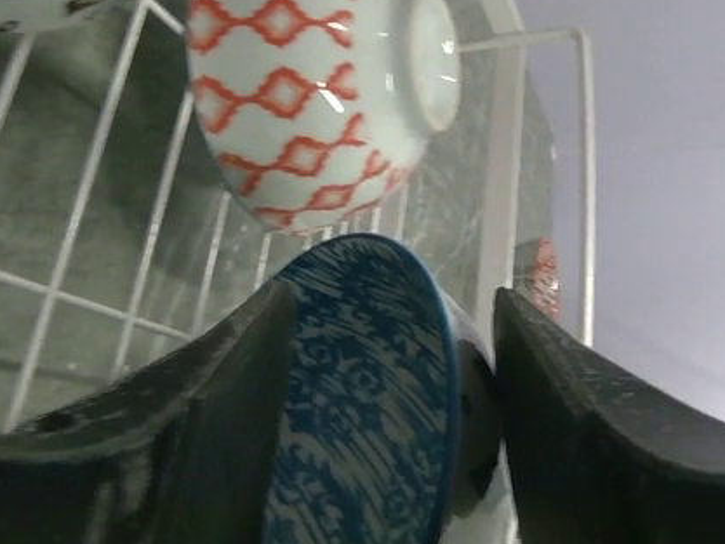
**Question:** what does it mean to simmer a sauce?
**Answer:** cook it gently just below boiling

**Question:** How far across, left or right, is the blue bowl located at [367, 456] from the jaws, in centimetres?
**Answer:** left 0.7

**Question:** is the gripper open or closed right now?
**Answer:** its dark fingers are apart, with part of a dish between them.

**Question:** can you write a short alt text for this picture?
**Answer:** a gripper reaches around a piece of patterned dishware next to a white wire rack.

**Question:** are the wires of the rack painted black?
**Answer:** no, they're white

